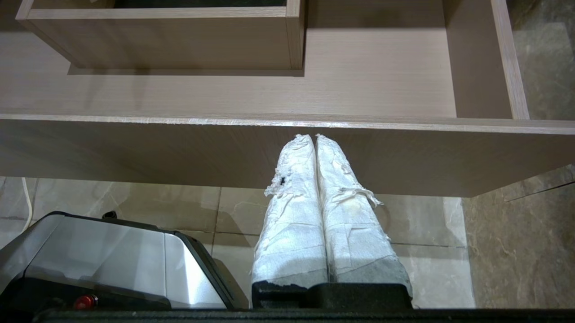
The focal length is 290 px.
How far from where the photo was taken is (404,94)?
45.0 centimetres

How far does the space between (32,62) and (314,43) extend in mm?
509

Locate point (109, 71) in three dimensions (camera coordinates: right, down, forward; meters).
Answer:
(-0.314, -0.156, 0.503)

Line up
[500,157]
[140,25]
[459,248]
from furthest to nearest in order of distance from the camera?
[459,248], [140,25], [500,157]

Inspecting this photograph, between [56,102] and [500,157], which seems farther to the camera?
[56,102]

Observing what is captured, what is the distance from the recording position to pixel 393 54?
0.474m

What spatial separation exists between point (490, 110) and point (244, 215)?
0.469 metres

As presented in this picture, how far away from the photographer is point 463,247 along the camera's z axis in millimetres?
579

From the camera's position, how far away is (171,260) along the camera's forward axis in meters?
0.436

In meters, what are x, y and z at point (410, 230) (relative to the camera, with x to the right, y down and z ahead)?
(0.246, 0.142, 0.597)

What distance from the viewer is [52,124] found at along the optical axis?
272 millimetres

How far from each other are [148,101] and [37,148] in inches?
7.19

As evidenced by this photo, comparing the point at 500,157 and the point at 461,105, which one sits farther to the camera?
the point at 461,105

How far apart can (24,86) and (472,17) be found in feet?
2.441

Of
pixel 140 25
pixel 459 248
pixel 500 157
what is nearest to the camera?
pixel 500 157

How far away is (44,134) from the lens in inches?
11.57

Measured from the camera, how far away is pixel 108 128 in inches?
10.63

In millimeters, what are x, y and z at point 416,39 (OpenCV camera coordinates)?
(206, -201, 478)

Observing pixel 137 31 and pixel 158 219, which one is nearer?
pixel 137 31

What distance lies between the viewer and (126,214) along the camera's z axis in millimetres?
652

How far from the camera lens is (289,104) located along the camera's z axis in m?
0.465

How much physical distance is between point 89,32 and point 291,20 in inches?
11.62

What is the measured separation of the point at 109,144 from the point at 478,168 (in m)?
0.386
